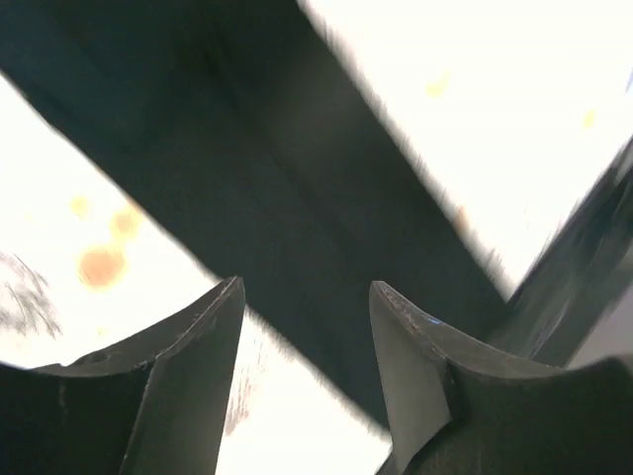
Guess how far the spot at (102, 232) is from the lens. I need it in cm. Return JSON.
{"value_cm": 30.7}
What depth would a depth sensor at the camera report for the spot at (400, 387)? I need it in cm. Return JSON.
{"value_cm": 10.1}
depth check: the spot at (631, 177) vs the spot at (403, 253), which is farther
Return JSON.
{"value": "spot at (631, 177)"}
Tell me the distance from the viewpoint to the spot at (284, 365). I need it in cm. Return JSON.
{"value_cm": 35.8}
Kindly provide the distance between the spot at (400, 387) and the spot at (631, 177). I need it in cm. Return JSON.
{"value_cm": 53.5}
